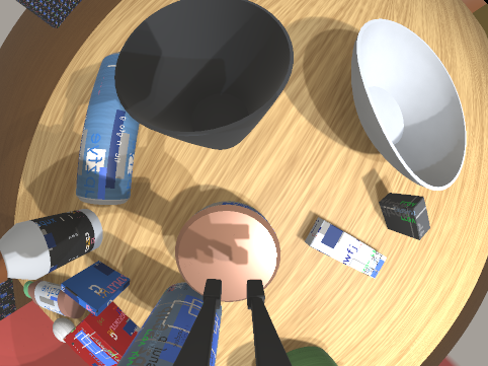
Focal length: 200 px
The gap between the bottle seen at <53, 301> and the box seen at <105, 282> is 5.7 cm.
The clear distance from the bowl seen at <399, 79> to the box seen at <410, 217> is 1.2 cm.
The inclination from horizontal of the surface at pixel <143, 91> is 85°.
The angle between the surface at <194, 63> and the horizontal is 84°.
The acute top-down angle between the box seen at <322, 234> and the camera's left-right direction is 28°.
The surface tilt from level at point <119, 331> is 90°.
